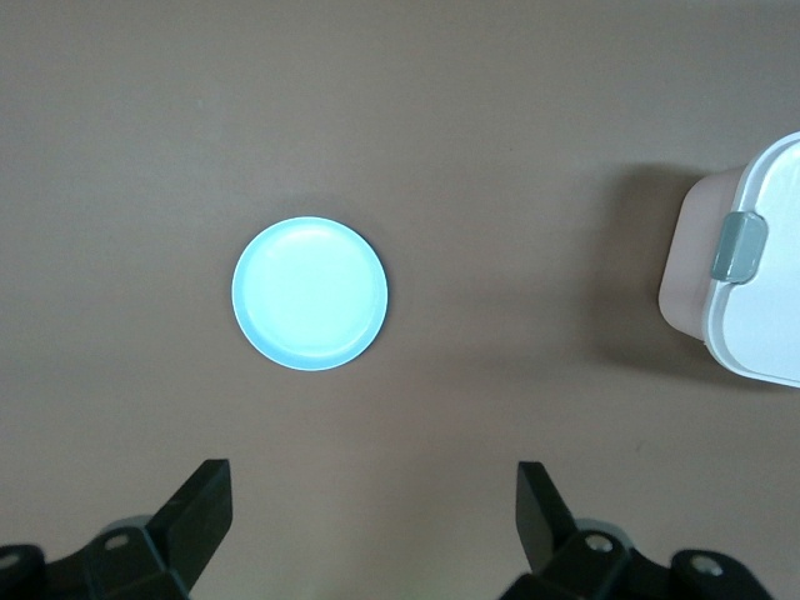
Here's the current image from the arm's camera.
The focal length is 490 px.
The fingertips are forty-four centimetres off the table.
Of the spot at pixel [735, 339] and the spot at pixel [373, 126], the spot at pixel [373, 126] is lower.
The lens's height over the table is sixty centimetres.
